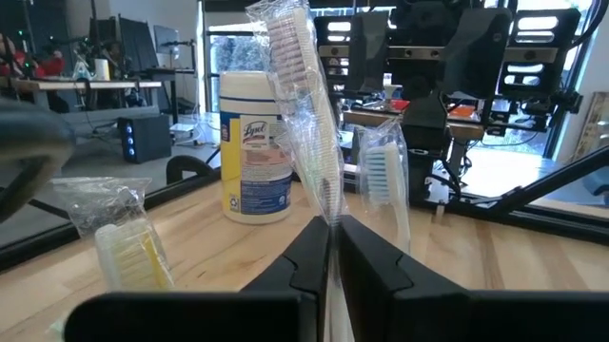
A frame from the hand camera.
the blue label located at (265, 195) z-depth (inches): 17.2
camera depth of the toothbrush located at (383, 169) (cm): 14.1
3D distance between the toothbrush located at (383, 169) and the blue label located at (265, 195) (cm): 31.3
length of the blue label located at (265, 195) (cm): 7.1
